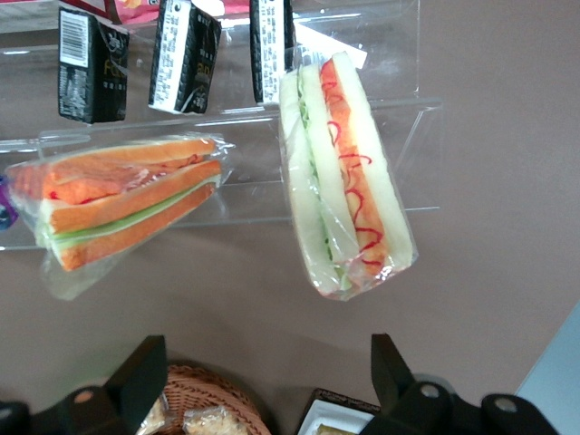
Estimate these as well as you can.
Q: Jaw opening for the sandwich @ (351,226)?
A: 5 cm
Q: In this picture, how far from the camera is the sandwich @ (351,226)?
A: 16 cm
